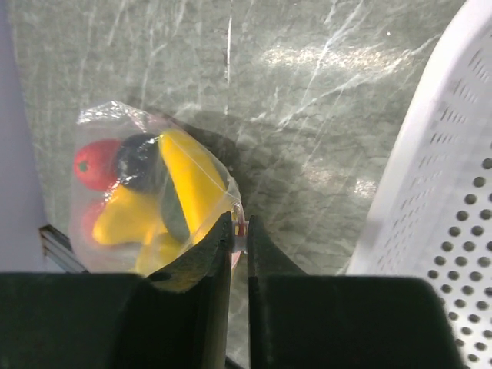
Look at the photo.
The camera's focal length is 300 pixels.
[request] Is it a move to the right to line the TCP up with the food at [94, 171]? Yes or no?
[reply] No
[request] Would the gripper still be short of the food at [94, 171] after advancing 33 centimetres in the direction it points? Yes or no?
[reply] No
